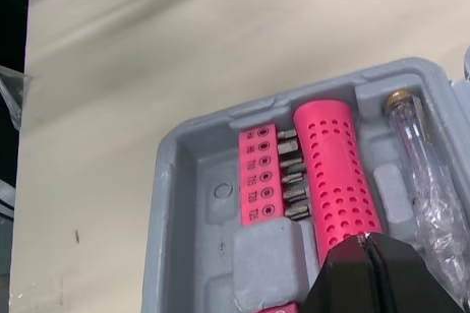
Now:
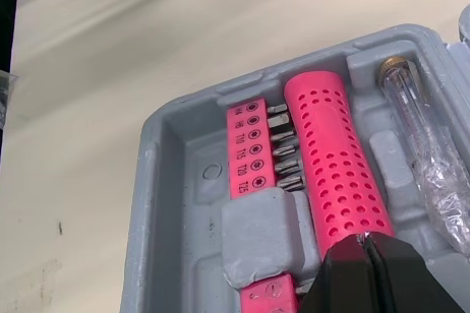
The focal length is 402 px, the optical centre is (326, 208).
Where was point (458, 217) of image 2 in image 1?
[452, 258]
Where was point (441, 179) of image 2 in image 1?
[438, 219]
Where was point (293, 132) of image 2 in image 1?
[301, 159]
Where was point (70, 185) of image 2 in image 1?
[86, 194]
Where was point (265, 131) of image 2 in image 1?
[274, 158]
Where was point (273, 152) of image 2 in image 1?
[282, 180]
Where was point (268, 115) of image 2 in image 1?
[278, 141]
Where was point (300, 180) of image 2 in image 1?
[307, 209]
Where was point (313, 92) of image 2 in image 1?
[323, 123]
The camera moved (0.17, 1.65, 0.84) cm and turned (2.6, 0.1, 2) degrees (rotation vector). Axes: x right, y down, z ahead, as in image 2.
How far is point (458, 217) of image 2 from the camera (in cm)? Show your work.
Match in image 1: (452, 258)
Lens distortion: small
With the camera's turn undone = (452, 258) rotated by (-2.6, -0.1, -2) degrees = (454, 272)
Shift in y = 272 - 217 = 55 px
Pixels from centre = 272 - 208 = 64 px
Depth = (focal length * move down - pixels from centre * move ahead) / shift = (402 * 1.65 - 64 * 0.84) / 55 = (663.3 - 53.76) / 55 = 609.54 / 55 = 11.1 cm
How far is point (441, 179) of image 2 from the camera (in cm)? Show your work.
Match in image 1: (438, 219)
Lens distortion: small
With the camera's turn undone = (438, 219) rotated by (-2.6, -0.1, -2) degrees = (438, 233)
Shift in y = 233 - 179 = 54 px
Pixels from centre = 233 - 208 = 25 px
Depth = (focal length * move down - pixels from centre * move ahead) / shift = (402 * 1.65 - 25 * 0.84) / 54 = (663.3 - 21) / 54 = 642.3 / 54 = 11.9 cm
